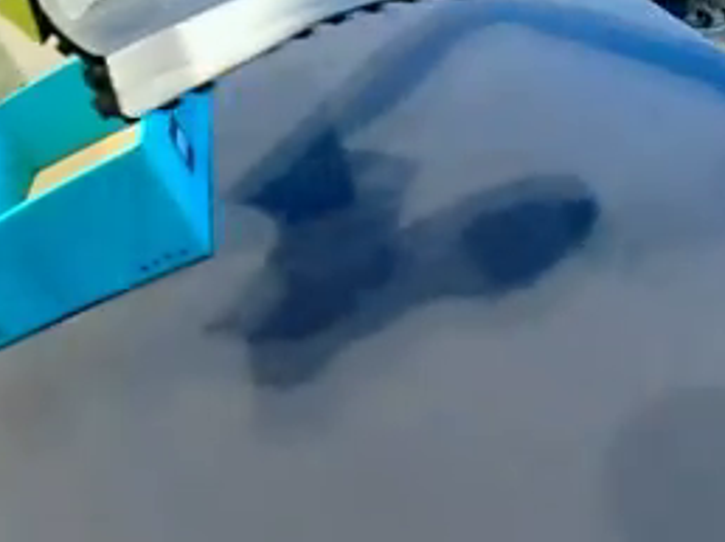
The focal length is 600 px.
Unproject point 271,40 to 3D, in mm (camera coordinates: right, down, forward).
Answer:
(-38, -102, 244)

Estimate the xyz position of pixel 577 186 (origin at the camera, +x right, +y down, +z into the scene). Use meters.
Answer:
(0.188, -0.080, 0.500)

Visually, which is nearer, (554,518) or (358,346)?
(554,518)

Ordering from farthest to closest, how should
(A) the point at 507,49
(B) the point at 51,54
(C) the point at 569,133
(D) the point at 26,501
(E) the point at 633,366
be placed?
(B) the point at 51,54
(A) the point at 507,49
(C) the point at 569,133
(D) the point at 26,501
(E) the point at 633,366

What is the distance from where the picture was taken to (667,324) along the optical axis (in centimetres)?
38.5

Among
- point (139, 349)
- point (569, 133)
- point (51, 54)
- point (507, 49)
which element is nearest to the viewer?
point (139, 349)

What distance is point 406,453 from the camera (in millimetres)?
369

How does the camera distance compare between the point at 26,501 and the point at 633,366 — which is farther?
the point at 26,501

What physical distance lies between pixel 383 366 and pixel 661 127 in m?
0.376

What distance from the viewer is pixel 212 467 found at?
0.397 meters

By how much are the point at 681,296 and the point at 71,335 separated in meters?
0.545

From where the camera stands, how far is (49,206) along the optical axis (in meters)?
0.466

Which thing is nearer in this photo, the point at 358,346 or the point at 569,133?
the point at 358,346

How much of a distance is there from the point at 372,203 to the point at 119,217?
228 mm

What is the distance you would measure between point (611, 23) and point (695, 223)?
1.294ft

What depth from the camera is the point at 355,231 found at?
525mm

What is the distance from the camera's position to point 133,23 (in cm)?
22.8

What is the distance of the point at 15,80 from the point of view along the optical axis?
406.3cm

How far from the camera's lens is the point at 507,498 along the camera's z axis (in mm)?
331

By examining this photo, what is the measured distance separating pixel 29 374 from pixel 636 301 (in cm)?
55.1

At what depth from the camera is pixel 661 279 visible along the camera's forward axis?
1.353 feet

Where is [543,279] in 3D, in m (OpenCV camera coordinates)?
(0.137, 0.003, 0.439)

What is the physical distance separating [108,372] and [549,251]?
38.9 centimetres
